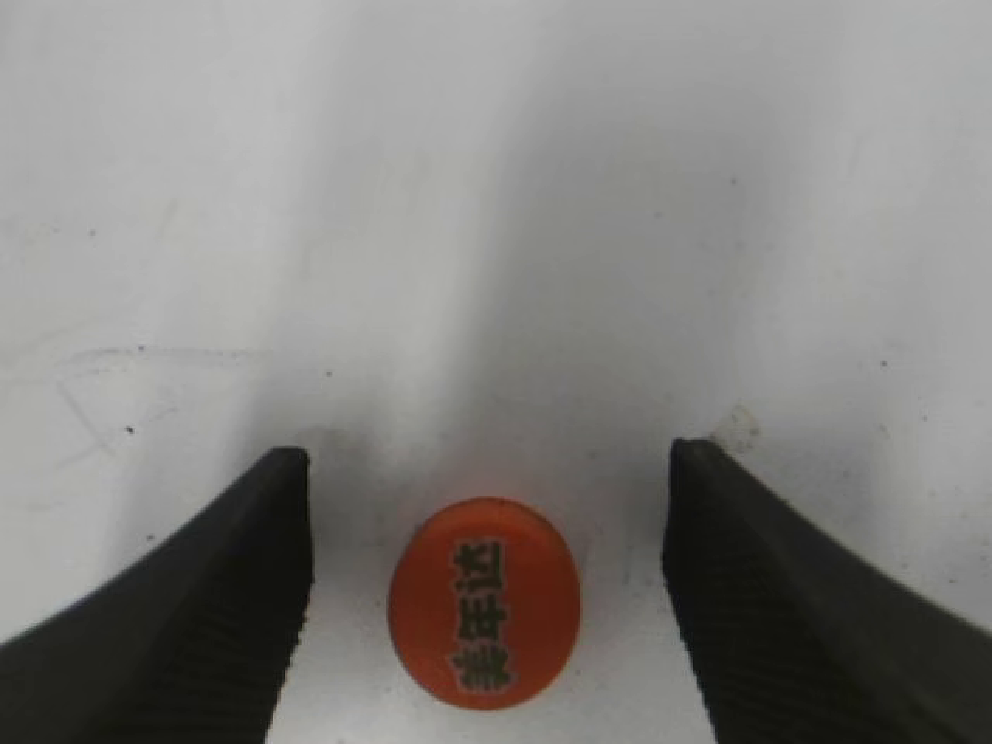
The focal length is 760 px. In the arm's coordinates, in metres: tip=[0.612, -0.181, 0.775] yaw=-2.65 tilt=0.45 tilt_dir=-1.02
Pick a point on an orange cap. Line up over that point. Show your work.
Orange cap: at (484, 623)
Going straight down, the gripper lands at: (492, 503)
Offset right in the picture ≈ -0.001 m
Offset up in the picture ≈ -0.017 m
Picture right, in the arm's axes = (cos(yaw), sin(yaw)) = (cos(-2.65), sin(-2.65)) = (-0.882, -0.472)
Picture up, in the arm's axes = (-sin(yaw), cos(yaw)) = (0.472, -0.882)
Move = offset right × picture right + offset up × picture up = -0.001 × (-0.882, -0.472) + (-0.017) × (0.472, -0.882) = (-0.007, 0.015) m
Goal = tip + move = (0.612, -0.181) + (-0.007, 0.015) = (0.605, -0.166) m
Length of the move = √((-0.007)² + 0.015²) = 0.017 m
Lined up to begin with (within 0.02 m)? 0.017 < 0.02, so yes
